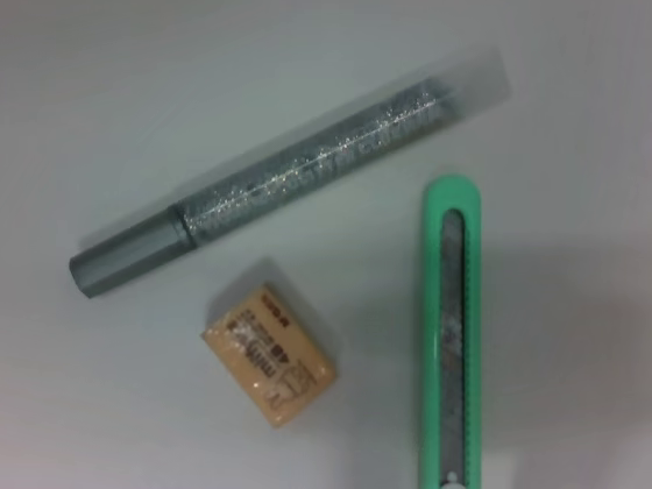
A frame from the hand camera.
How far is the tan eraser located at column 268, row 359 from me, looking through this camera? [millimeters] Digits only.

184

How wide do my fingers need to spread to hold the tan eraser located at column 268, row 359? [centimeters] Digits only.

2.2

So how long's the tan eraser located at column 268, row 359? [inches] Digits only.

1.3

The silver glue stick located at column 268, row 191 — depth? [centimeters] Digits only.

19.0

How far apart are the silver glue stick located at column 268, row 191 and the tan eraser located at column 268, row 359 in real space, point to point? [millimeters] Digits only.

44

